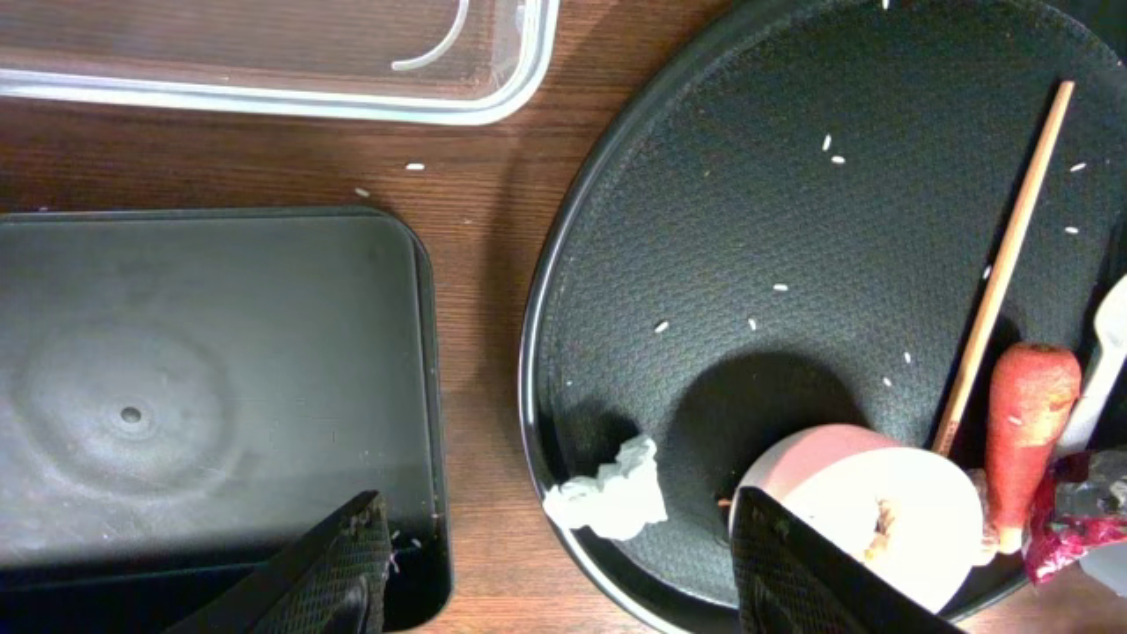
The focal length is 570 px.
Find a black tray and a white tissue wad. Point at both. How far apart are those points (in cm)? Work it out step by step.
Black tray: pixel (714, 212), depth ≈ 25.0 cm
White tissue wad: pixel (611, 502), depth ≈ 25.9 cm
Gap in the image plane ≈ 13.7 cm
Depth gap = 25.9 − 25.0 = 0.9 cm
Total distance = √(gap in the image plane² + depth gap²) = √(13.7² + 0.9²) = 13.7 cm
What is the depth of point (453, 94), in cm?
22.4
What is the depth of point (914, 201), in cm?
26.2
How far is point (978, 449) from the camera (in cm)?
31.2
